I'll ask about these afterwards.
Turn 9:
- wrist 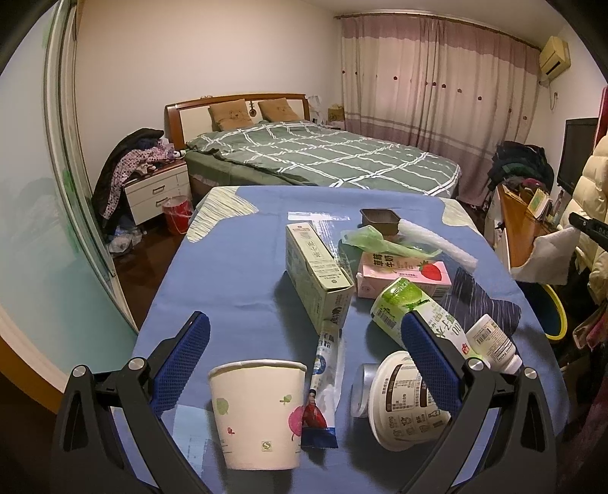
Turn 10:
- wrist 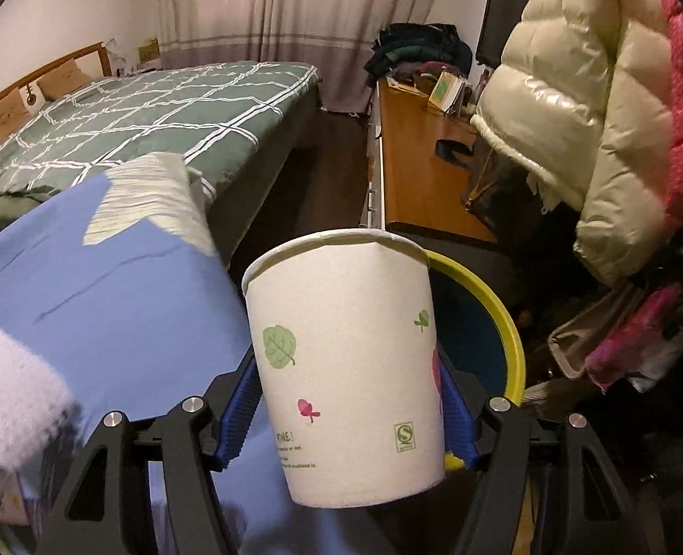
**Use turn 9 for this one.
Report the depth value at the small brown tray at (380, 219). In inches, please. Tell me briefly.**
Roughly 16.2 inches from the viewpoint.

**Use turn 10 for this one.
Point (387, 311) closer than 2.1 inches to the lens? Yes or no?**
No

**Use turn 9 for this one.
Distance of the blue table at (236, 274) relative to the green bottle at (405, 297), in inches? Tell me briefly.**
Around 9.0 inches, point to point.

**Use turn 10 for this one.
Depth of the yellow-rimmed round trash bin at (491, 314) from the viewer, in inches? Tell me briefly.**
It's about 11.7 inches away.

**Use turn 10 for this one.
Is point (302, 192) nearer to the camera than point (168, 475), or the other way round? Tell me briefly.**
Point (168, 475) is the nearer one.

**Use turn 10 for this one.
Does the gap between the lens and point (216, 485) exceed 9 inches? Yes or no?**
No

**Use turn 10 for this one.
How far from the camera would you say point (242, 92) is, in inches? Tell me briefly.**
That's 41.3 inches.

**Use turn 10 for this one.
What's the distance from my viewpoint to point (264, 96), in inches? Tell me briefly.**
The depth is 40.4 inches.

